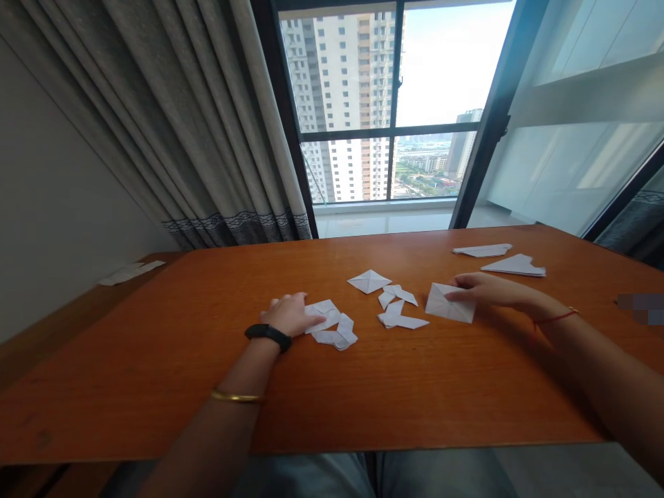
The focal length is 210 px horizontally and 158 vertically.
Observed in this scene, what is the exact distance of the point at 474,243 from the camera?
1.860 ft

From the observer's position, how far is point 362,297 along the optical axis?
437 mm

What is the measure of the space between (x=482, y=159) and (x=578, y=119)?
1.915 metres

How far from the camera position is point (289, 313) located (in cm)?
32.9

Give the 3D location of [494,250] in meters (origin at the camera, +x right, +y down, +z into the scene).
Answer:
(0.421, 0.004, 0.530)

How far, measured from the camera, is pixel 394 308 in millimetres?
399

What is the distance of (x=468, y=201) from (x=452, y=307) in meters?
1.163

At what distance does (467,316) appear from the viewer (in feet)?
1.150

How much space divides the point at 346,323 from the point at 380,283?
138 millimetres

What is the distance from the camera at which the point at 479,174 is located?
1.095m

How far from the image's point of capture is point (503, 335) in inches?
12.78

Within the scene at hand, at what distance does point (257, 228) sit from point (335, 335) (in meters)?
1.008

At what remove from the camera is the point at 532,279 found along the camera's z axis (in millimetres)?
417

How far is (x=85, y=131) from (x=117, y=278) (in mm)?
789

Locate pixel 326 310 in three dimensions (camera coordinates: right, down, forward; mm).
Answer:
(-10, 157, 417)

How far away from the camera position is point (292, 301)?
1.174 ft

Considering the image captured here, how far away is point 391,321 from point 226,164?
3.301ft

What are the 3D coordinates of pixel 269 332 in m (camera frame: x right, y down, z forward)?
(-0.081, 0.144, 0.288)
